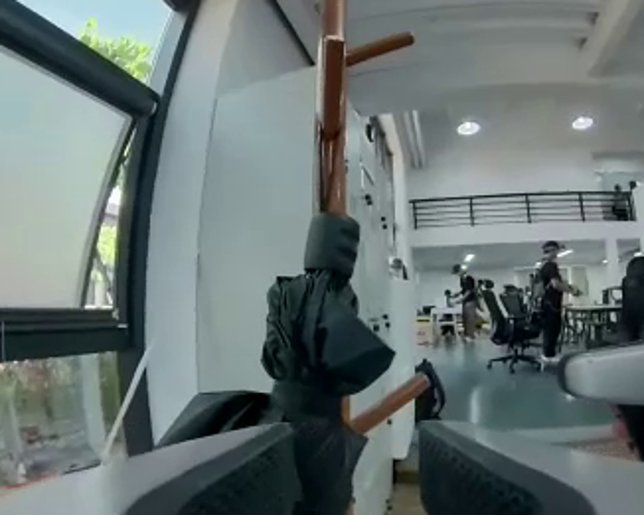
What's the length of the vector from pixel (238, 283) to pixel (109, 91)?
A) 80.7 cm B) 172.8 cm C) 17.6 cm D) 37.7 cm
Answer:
A)
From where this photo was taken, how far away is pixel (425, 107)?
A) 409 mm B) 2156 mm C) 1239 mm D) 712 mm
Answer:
B)
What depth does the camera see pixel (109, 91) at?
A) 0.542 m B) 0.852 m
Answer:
B)
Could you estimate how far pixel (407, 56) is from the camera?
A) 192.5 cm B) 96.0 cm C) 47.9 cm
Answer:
A)
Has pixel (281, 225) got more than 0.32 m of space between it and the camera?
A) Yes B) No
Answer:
A)
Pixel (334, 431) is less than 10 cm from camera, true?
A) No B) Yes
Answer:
A)
